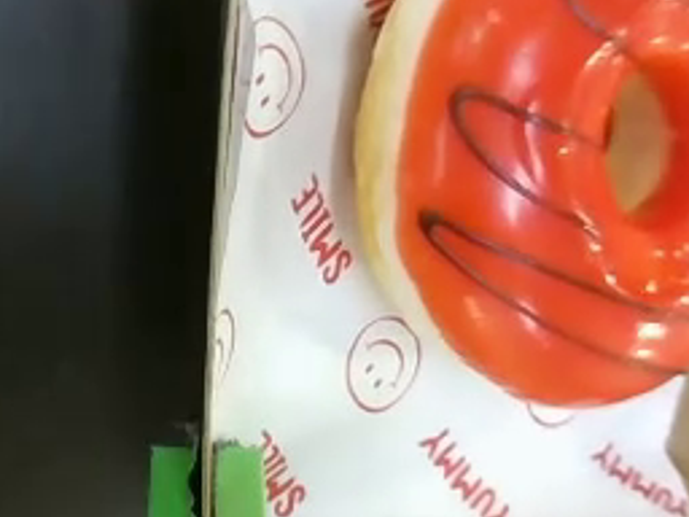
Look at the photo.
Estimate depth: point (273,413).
0.170m
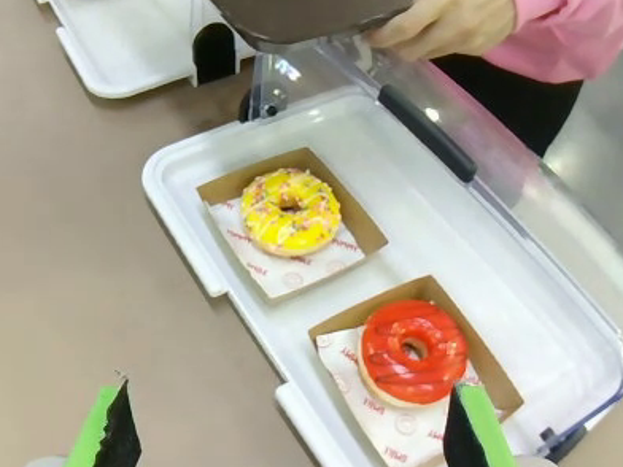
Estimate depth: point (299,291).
0.500m
